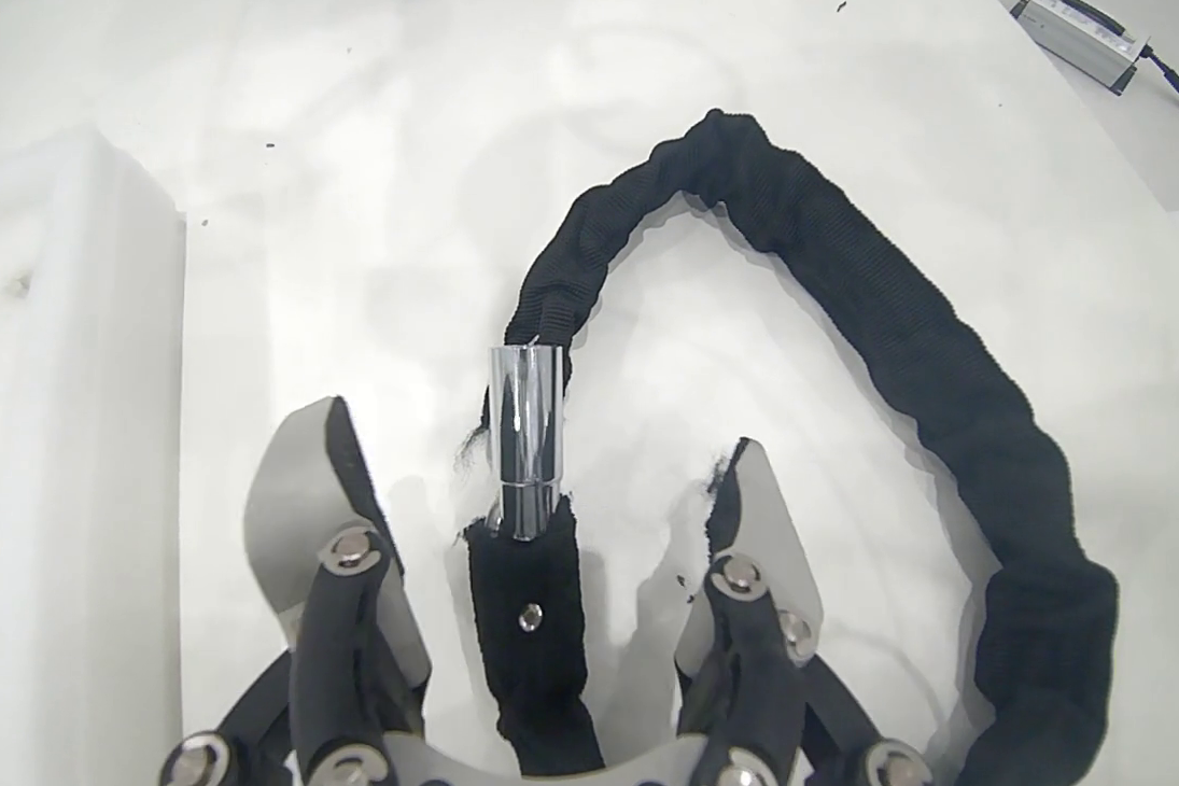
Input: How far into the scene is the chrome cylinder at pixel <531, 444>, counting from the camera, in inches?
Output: About 5.1 inches
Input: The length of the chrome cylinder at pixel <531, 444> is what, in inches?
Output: About 2.0 inches
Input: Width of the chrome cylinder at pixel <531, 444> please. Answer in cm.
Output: About 1.9 centimetres
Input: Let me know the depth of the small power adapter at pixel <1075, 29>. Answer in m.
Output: About 0.927 metres
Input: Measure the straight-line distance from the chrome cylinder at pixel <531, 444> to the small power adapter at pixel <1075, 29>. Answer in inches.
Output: About 62.9 inches
